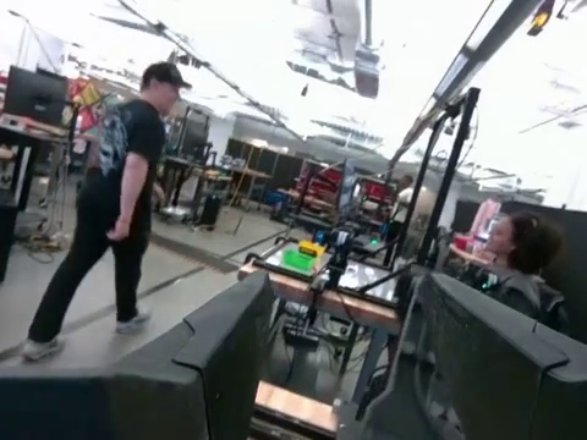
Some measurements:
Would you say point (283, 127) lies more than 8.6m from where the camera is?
no
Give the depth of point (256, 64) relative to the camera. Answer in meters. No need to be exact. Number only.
5.7
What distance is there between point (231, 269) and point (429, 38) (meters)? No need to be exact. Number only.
3.3
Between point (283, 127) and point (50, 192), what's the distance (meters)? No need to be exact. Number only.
3.0
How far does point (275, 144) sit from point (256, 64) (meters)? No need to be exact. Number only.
1.2
